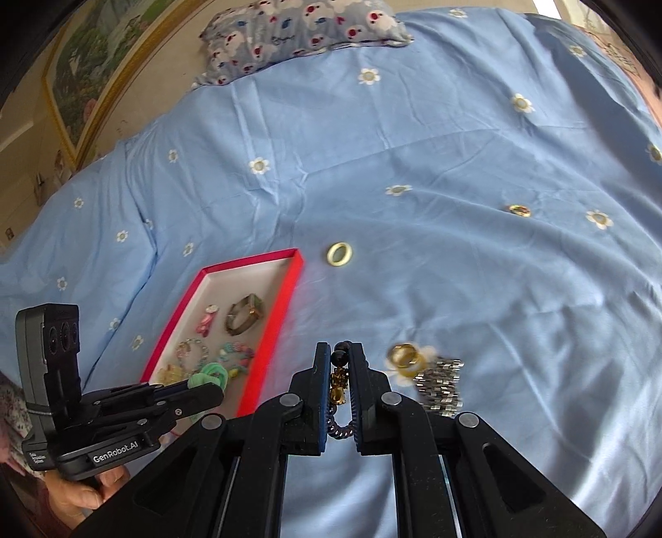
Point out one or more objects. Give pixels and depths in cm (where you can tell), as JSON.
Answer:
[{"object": "dark beaded bracelet", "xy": [339, 428]}, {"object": "pillow", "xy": [302, 33]}, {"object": "green hair tie", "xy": [211, 372]}, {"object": "tray", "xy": [290, 285], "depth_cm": 33.0}]

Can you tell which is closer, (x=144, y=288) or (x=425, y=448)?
(x=425, y=448)

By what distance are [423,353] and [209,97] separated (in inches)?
29.32

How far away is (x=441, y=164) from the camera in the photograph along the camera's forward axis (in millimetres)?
388

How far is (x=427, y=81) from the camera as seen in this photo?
37.3cm

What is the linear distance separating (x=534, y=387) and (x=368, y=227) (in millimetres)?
287

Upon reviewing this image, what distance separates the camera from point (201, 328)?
0.329m

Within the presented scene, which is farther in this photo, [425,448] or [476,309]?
[476,309]

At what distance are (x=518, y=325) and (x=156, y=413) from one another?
0.280 meters

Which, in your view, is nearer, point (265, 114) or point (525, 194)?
point (525, 194)

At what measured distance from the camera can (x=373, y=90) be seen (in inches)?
16.57

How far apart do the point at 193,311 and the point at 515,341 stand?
0.454 meters

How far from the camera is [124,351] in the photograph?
448 mm

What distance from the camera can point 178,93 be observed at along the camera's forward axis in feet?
1.992

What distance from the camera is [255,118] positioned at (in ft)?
1.619

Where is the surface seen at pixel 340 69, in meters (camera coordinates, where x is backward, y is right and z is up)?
(-0.416, 0.009, 0.474)

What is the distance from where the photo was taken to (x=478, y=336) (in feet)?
0.628

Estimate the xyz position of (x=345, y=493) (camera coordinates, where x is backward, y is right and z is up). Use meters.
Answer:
(-0.133, 0.006, -0.145)
